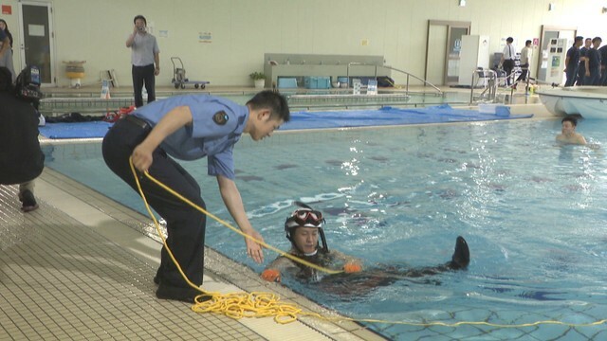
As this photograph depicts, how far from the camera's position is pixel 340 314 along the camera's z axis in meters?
3.38

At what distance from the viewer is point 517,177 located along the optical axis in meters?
8.14

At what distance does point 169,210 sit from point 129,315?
0.57 m

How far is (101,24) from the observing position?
751 inches

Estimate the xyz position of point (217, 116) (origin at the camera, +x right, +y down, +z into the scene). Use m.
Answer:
(-0.41, -0.26, 2.93)

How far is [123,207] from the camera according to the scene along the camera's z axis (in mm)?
5383

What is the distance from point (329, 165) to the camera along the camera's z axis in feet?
28.0

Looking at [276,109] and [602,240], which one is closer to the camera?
[276,109]

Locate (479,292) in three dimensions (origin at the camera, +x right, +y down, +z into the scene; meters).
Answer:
(1.23, 0.85, 4.22)

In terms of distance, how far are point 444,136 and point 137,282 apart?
8.83m

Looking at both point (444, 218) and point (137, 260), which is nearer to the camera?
point (137, 260)

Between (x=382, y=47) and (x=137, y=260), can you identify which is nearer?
(x=137, y=260)

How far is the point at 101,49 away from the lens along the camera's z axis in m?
19.2

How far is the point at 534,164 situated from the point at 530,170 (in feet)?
1.61

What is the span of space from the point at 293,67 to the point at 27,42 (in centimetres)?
871

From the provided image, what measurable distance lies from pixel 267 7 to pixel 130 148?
19.7 m

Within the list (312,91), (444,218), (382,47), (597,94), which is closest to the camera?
(444,218)

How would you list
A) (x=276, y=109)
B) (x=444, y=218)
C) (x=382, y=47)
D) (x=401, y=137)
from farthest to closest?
(x=382, y=47)
(x=401, y=137)
(x=444, y=218)
(x=276, y=109)

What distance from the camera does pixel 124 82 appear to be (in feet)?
65.1

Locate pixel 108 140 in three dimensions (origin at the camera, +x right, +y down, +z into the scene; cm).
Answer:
(-102, -16, 316)

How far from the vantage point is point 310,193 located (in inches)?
275

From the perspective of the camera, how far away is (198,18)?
68.0ft

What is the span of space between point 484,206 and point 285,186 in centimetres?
232
